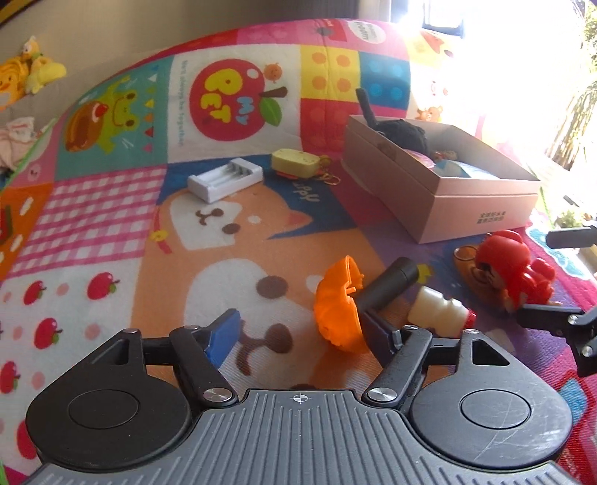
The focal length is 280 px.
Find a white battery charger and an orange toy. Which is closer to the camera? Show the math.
White battery charger: at (225, 179), depth: about 30.8 cm
Orange toy: at (337, 307), depth: about 14.0 cm
Depths: 14.0 < 30.8
Answer: orange toy
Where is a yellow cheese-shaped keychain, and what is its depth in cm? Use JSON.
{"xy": [296, 162], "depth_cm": 30.3}
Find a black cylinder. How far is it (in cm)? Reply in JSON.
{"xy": [388, 285], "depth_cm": 17.7}
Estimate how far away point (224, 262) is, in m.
0.22
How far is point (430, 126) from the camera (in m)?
0.37
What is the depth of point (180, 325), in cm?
16.9
